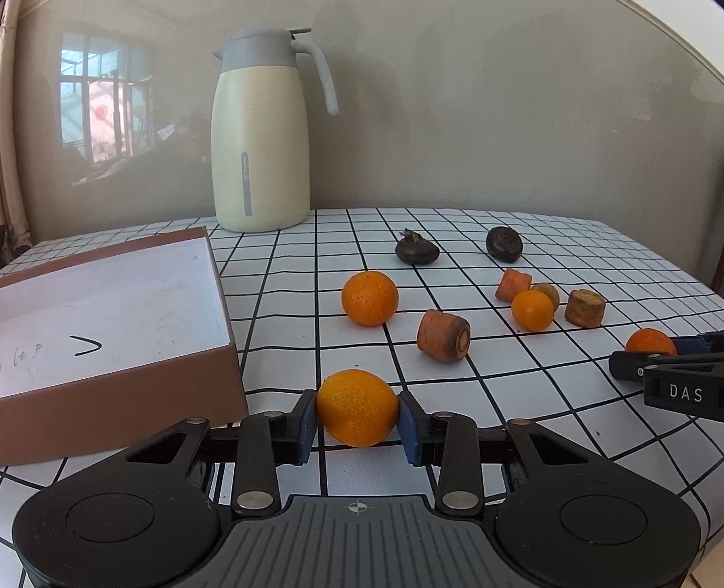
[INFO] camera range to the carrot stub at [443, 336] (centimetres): 20
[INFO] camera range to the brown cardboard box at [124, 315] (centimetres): 24
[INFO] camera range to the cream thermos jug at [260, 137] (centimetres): 38
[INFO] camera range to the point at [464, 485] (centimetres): 6
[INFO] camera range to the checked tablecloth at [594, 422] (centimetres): 16
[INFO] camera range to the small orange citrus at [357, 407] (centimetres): 13
